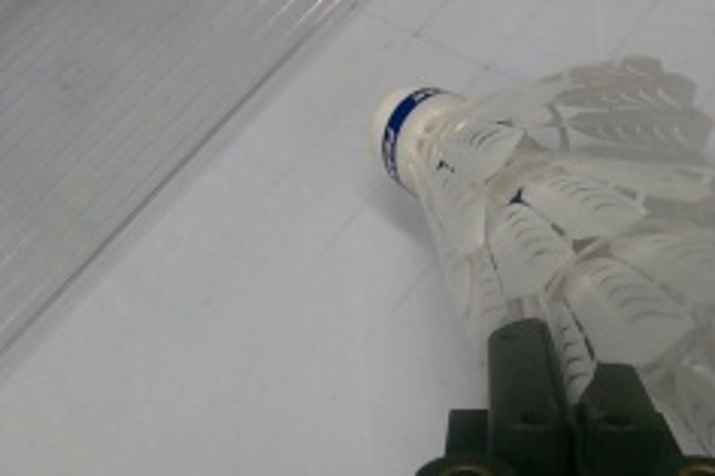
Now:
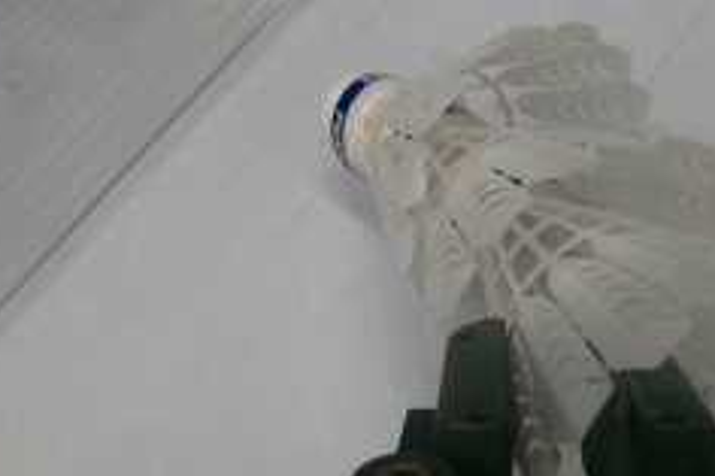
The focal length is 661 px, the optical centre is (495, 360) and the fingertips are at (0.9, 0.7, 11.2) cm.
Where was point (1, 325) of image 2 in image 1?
[47, 324]
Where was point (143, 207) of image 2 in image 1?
[190, 211]
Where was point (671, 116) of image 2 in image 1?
out of view
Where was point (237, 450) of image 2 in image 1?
[278, 459]
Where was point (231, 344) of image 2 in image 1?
[274, 351]
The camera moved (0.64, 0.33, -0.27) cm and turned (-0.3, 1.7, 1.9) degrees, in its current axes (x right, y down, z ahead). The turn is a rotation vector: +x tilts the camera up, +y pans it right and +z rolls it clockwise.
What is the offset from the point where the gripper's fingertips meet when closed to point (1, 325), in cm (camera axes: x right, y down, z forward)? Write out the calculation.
Match in image 1: (47, 324)
Lens distortion: small
Corrected for the turn = (47, 324) rotated by (0.3, -1.7, -1.9) degrees = (17, 335)
Shift in x = 17 − 1 = 16 px
Pixels from centre = 17 − 495 = -478 px
Depth = (focal length × move right − pixels from centre × move ahead) ÷ shift = (661 × 0.64 − (-478) × (-0.27)) ÷ 16 = (423.04 − 129.06) ÷ 16 = 293.98 ÷ 16 = 18.4 cm
Right of the camera ≈ -13.9 cm
Down from the camera ≈ -1.0 cm
From the fingertips = (right, down, depth) − fingertips = (-13.9, -1.0, 18.4) − (0.9, 0.7, 11.2) = (-14.8, -1.7, 7.2) cm
Between the fingers? no
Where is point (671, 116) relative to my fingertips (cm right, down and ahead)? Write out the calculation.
Match in image 1: out of view, so can't triangulate
Depth by eye ≈ 16.2 cm
Right of the camera = (x − centre x) × depth ÷ focal length = (671 − 495) × 16.2 ÷ 661 = 4.3 cm
Down from the camera = (y − centre y) × depth ÷ focal length = (116 − 360) × 16.2 ÷ 661 = -6.0 cm
From the fingertips = (right, down, depth) − fingertips = (4.3, -6.0, 16.2) − (0.9, 0.7, 11.2) = (3.4, -6.7, 5.0) cm
Between the fingers? no
